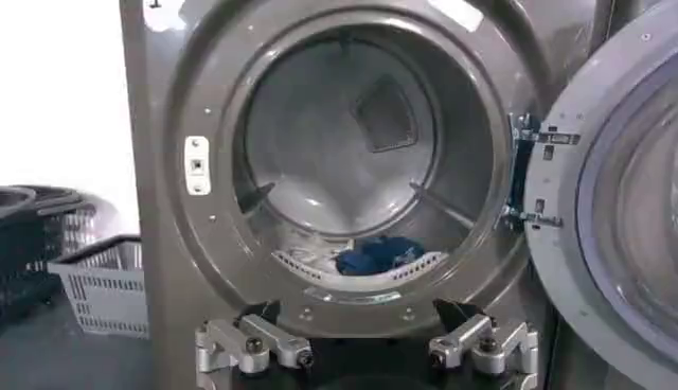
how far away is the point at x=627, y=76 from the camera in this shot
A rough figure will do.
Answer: about 17cm
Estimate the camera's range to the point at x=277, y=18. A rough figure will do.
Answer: about 20cm
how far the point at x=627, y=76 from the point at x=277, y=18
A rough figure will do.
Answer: about 19cm
